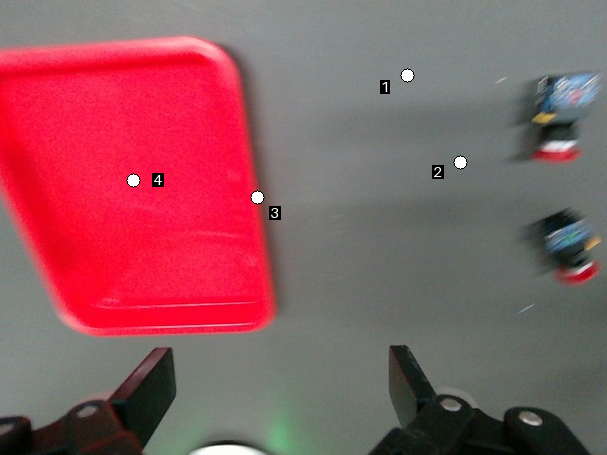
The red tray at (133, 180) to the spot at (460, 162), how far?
About 35.1 cm.
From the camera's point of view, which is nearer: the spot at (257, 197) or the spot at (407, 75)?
The spot at (407, 75).
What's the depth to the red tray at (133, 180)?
About 40.2 cm.
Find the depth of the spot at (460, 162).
About 38.1 cm.
